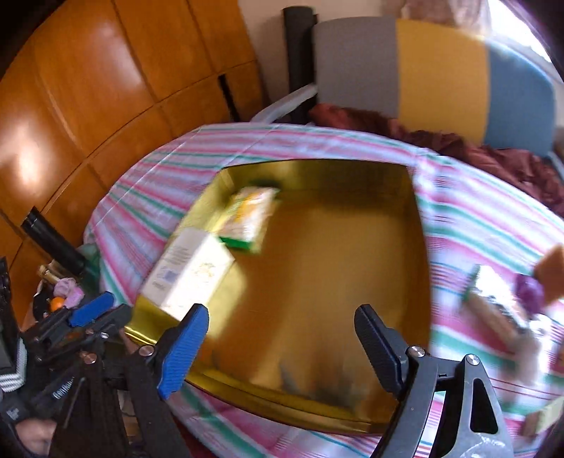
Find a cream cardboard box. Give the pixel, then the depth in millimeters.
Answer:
(190, 271), 204 millimeters

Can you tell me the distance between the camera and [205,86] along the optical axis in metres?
0.82

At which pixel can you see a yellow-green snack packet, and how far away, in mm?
(249, 218), 268 mm

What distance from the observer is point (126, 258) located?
1.074 ft

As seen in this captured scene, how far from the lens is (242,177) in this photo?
319 millimetres

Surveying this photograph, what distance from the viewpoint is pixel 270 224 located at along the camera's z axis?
0.28m

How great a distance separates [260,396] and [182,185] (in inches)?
16.80

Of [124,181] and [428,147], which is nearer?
[428,147]

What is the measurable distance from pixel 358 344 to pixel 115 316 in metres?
0.21

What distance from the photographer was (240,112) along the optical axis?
1.05m

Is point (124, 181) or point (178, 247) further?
point (124, 181)

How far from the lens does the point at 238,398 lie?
137mm

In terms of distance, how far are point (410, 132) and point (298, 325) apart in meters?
0.45

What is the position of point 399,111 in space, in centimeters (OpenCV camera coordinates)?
(47.2, -53.8, 64.3)

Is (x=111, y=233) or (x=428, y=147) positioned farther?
(x=111, y=233)

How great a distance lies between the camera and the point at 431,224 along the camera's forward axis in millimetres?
230

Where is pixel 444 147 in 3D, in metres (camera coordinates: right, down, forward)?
(0.322, -0.194, 0.301)

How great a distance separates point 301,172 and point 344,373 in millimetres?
249

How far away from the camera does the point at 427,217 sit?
23.8 centimetres

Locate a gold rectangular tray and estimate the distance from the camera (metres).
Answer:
(421, 268), 0.167 metres
